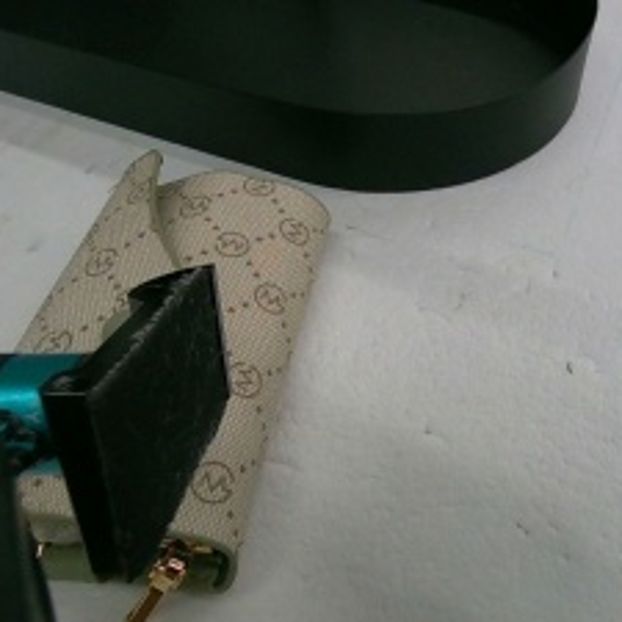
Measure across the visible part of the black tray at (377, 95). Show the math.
True size ≈ 20.9 cm
Edges: (23, 95), (576, 95)
Apparent size = 576 - 23 = 553 px
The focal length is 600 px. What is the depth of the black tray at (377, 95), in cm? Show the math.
Depth = focal length * true size / apparent size = 600 * 20.9 / 553 = 22.7 cm
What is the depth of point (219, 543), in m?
0.117
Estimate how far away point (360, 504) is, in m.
0.139
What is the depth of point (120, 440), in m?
0.072
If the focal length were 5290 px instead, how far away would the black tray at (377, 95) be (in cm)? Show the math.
Depth = focal length * true size / apparent size = 5290 * 20.9 / 553 = 199.9 cm
